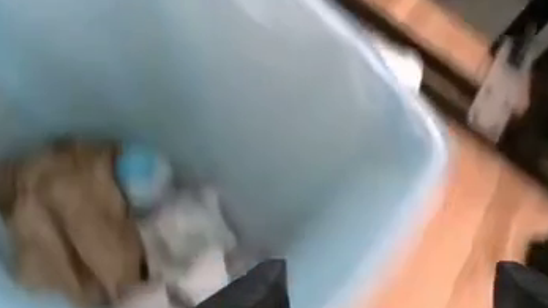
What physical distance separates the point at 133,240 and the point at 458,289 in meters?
0.34

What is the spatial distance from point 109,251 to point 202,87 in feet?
0.38

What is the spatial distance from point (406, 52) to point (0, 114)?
48.8 cm

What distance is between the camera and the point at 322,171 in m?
0.29

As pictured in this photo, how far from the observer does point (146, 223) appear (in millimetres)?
376

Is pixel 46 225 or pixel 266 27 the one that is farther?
pixel 46 225

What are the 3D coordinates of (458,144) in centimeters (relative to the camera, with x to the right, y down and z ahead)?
(23.2, -1.3, 62.1)

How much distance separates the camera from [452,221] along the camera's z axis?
557 mm

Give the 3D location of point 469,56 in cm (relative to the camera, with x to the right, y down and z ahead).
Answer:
(27.5, -13.8, 69.8)

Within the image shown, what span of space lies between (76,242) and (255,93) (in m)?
0.14

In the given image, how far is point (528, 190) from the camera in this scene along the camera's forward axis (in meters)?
0.61

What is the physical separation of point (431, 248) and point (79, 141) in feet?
1.17

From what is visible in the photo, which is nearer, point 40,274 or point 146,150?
point 40,274

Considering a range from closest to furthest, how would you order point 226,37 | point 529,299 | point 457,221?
point 529,299 → point 226,37 → point 457,221

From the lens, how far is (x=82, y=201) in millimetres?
330

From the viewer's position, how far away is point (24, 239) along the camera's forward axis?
302 mm

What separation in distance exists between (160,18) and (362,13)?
43.4cm

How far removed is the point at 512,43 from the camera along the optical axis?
0.72 m

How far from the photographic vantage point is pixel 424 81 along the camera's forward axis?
2.114 feet

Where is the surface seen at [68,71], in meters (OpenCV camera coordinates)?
(-0.120, -0.048, 0.329)

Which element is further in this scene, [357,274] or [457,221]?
[457,221]

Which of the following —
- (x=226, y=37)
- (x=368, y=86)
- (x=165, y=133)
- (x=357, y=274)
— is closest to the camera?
(x=357, y=274)

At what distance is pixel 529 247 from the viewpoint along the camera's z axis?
22.28 inches
